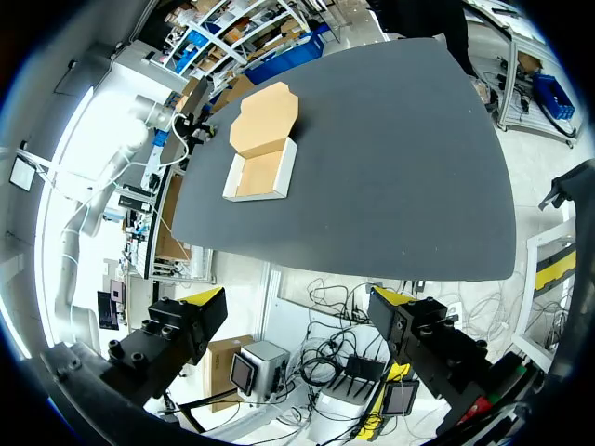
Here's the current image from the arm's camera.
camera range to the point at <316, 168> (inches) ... 16.0
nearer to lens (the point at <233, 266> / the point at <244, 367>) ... point at <244, 367>
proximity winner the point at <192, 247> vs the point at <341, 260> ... point at <341, 260>
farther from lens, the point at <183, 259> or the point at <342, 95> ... point at <183, 259>
